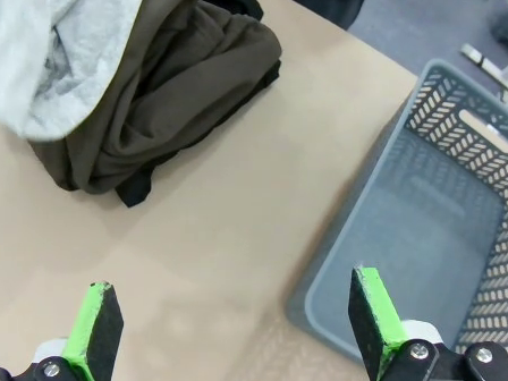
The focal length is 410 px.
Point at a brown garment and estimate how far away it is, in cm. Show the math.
Location: (196, 59)
Opposite edges: (89, 192), (222, 9)
Apparent size = sqrt((222 - 89)^2 + (192 - 9)^2) = 226 px
Physical size: about 21.1 cm
Depth = focal length * physical size / apparent size = 410 * 21.1 / 226 = 38.3 cm
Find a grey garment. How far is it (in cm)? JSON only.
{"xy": [339, 10], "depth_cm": 72.3}
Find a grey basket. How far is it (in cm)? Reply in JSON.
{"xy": [453, 216], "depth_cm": 47.4}
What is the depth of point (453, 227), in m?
0.469
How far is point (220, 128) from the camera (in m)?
0.471
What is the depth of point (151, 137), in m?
0.332
